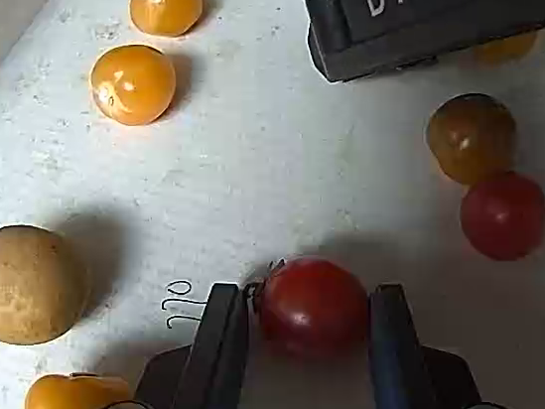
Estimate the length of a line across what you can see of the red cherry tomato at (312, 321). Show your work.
True span ≈ 2.0 cm
Endpoints: (312, 257), (312, 358)
Span in pixels = 358 - 257 = 101 px
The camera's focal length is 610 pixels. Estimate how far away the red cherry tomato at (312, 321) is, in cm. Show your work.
Depth = focal length * true span / span in pixels = 610 * 2.0 / 101 = 12.1 cm
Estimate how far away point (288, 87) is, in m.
0.17
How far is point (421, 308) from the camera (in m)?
0.14
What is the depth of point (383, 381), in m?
0.09
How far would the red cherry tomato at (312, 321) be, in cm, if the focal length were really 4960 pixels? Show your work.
Depth = focal length * true span / span in pixels = 4960 * 2.0 / 101 = 98.2 cm
